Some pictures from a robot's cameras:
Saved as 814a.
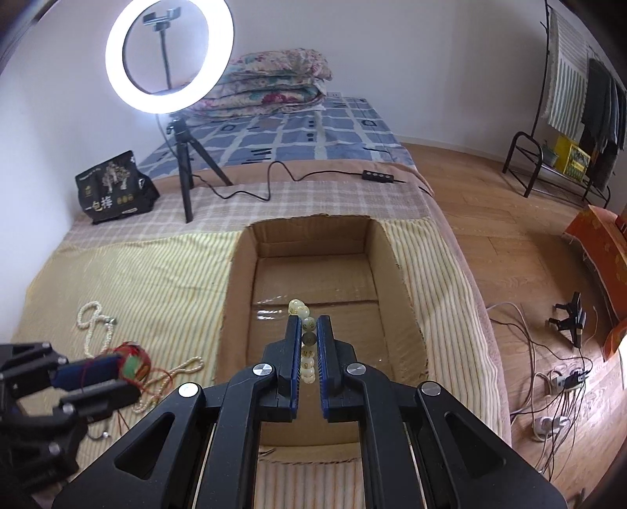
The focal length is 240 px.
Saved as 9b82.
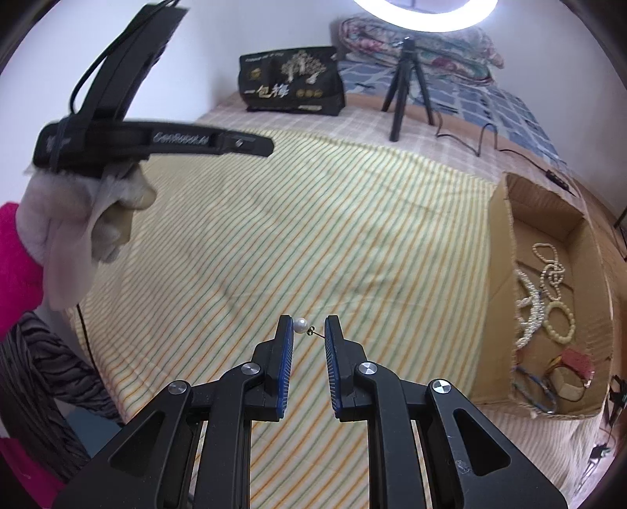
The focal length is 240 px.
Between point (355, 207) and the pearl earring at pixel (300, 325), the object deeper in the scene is point (355, 207).
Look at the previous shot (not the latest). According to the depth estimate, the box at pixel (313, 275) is 30.7 cm from the camera.
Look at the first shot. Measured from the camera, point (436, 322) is 25.4 cm away.
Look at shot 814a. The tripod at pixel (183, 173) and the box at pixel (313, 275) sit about 31.3 cm from each other.
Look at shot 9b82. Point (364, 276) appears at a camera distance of 21.9 cm.
